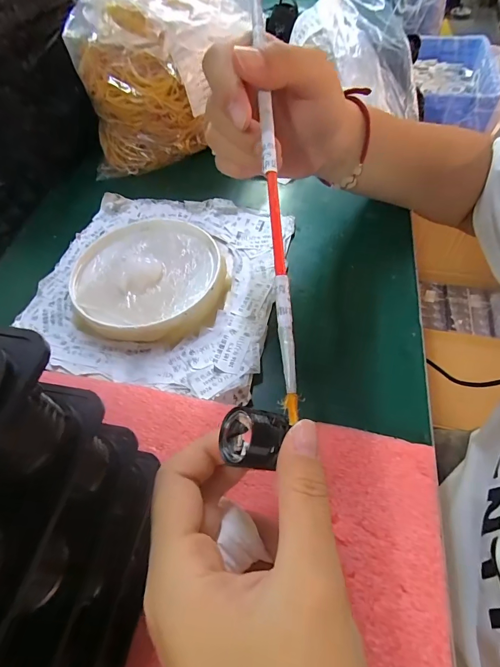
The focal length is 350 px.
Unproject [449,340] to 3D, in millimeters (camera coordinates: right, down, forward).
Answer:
(403, 14, 716)

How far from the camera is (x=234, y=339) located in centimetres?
25.7

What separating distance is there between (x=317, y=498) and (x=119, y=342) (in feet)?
0.620

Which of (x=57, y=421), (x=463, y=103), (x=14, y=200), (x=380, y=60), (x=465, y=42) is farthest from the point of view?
(x=465, y=42)

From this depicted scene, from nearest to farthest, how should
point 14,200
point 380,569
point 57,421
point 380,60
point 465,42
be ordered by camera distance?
point 57,421 < point 380,569 < point 380,60 < point 14,200 < point 465,42

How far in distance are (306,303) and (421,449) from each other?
13.3 cm

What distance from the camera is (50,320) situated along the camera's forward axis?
279 mm

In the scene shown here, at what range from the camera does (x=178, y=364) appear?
24.8 centimetres

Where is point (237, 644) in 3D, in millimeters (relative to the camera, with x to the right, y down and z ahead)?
(-4, 91, 103)

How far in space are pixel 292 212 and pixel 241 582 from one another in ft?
0.977

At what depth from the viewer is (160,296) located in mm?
272

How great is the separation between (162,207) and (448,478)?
43.7 centimetres

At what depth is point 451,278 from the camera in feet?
2.847

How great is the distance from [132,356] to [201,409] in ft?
0.236

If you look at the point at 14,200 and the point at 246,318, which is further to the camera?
the point at 14,200

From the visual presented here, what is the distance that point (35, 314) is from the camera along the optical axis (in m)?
0.283

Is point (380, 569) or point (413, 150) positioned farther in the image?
point (413, 150)

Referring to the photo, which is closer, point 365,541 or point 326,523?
point 326,523

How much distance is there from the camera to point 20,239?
13.30 inches

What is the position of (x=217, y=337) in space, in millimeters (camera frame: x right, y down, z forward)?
(-24, 3, 258)

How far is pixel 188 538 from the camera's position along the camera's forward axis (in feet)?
0.401

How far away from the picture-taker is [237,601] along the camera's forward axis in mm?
110

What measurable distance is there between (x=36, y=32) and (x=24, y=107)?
7.3 cm
